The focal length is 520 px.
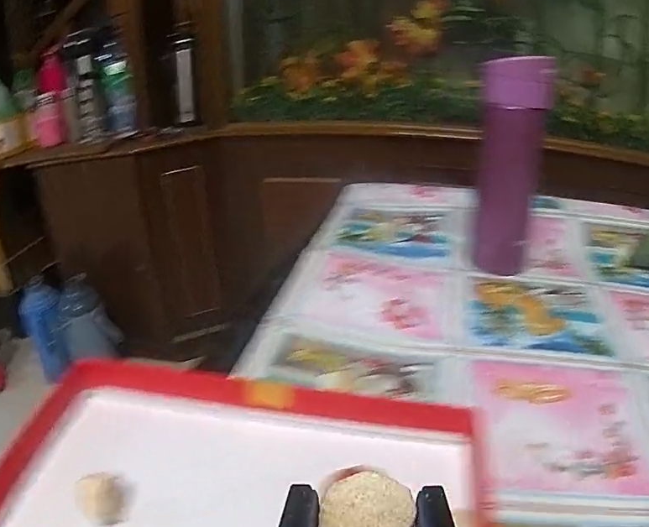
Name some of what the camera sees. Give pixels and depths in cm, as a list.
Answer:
- dark wooden wall cabinet (171,219): 149.7 cm

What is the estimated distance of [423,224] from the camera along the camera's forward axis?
24.31 inches

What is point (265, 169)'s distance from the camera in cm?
147.2

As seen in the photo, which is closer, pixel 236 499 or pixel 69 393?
pixel 236 499

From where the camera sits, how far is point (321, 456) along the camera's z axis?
27.7cm

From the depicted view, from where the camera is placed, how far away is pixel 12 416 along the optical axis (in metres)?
1.45

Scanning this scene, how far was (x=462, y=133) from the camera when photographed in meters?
1.29

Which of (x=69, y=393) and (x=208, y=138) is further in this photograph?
(x=208, y=138)

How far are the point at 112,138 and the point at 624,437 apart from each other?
5.062ft

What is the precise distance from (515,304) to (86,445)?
0.37 metres

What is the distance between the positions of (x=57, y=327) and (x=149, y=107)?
0.73m

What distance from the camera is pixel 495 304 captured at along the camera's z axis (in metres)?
0.45

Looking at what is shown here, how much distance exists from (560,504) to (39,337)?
5.430 feet

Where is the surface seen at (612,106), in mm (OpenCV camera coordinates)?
(769, -469, 1231)

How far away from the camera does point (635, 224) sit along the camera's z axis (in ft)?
1.90

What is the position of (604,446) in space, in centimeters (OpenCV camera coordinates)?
(17.9, 11.1, 28.1)

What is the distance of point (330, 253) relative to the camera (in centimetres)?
52.8

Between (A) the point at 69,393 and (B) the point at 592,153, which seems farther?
(B) the point at 592,153
